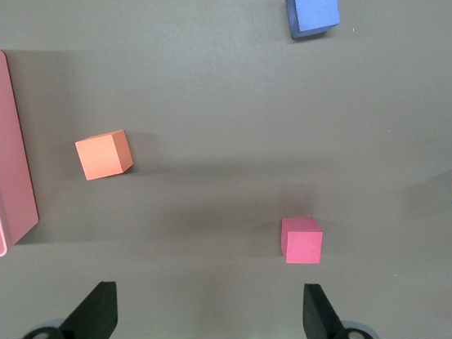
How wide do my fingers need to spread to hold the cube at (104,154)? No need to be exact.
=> Approximately 8 cm.
